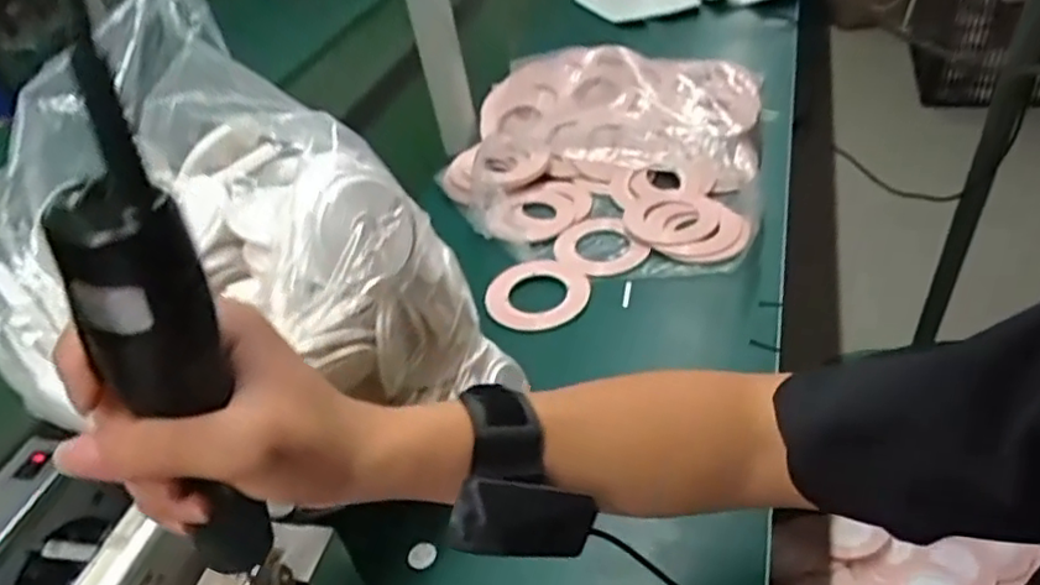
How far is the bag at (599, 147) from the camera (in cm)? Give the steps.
Edge pixels: (438, 175), (758, 175)
Physical span ≈ 37.5 cm
Apparent span = 758 - 438 = 320 px
Focal length ≈ 740 px
Depth = focal length × physical span / apparent span = 740 × 37.5 / 320 = 86.7 cm
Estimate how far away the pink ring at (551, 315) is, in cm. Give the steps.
Edge pixels: (485, 295), (590, 295)
Physical span ≈ 10.5 cm
Apparent span = 590 - 485 = 105 px
Depth = focal length × physical span / apparent span = 740 × 10.5 / 105 = 74.0 cm
